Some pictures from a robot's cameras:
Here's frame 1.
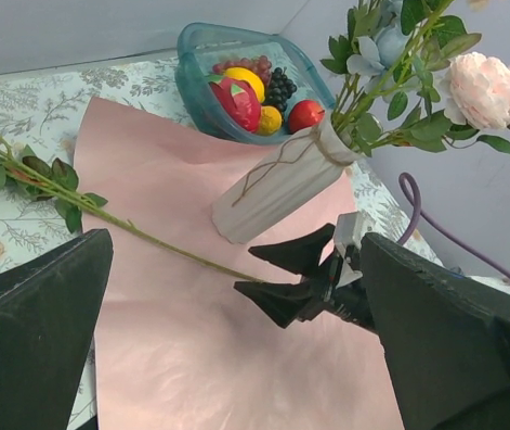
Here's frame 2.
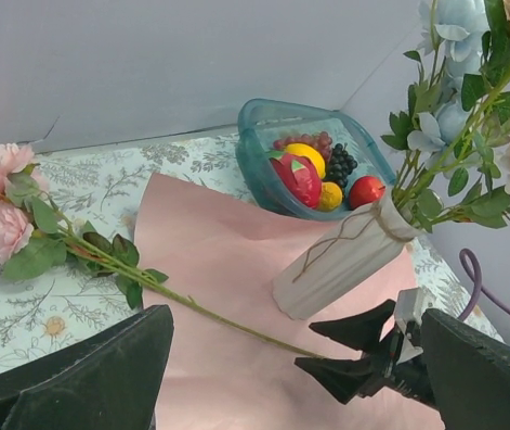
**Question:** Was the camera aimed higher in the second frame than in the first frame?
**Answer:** Yes.

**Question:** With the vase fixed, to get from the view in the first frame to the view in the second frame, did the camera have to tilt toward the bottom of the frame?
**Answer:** No.

